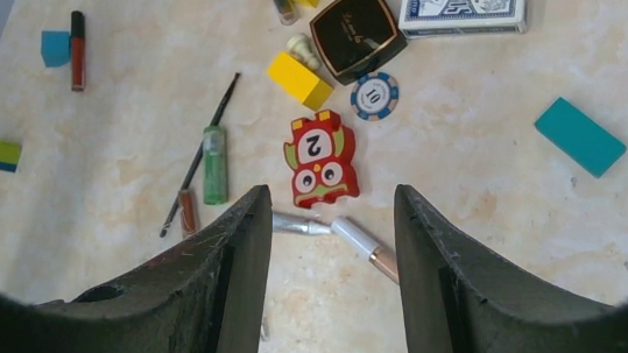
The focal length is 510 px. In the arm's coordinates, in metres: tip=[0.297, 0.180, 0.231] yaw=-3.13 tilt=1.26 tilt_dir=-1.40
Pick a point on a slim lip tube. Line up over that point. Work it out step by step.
Slim lip tube: pixel (375, 252)
Going straight down, the gripper lands at: (485, 258)
Gap right in the picture: about -0.073 m
Gap up in the picture: about 0.007 m
Picture right, in the arm's axes = (cos(yaw), sin(yaw)) = (cos(-3.13), sin(-3.13)) = (-1.000, -0.012)
Picture up, in the arm's axes = (-sin(yaw), cos(yaw)) = (0.012, -1.000)
Move = gap right * picture right + gap up * picture up = -0.073 * (-1.000, -0.012) + 0.007 * (0.012, -1.000) = (0.073, -0.006) m
Goal = tip + move = (0.297, 0.180) + (0.073, -0.006) = (0.370, 0.174) m
Distance to move = sqrt(0.073^2 + (-0.006)^2) = 0.073 m
Already lined up (within 0.02 m)? 0.073 >= 0.02, so no
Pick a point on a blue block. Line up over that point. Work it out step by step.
Blue block: pixel (563, 124)
Going straight down, the gripper lands at: (485, 258)
Gap right in the picture: about 0.060 m
Gap up in the picture: about 0.079 m
Picture right, in the arm's axes = (cos(yaw), sin(yaw)) = (cos(-3.13), sin(-3.13)) = (-1.000, -0.012)
Picture up, in the arm's axes = (-sin(yaw), cos(yaw)) = (0.012, -1.000)
Move = gap right * picture right + gap up * picture up = 0.060 * (-1.000, -0.012) + 0.079 * (0.012, -1.000) = (-0.059, -0.080) m
Goal = tip + move = (0.297, 0.180) + (-0.059, -0.080) = (0.238, 0.100) m
Distance to move = sqrt((-0.059)^2 + (-0.080)^2) = 0.099 m
Already lined up (within 0.02 m)? 0.099 >= 0.02, so no
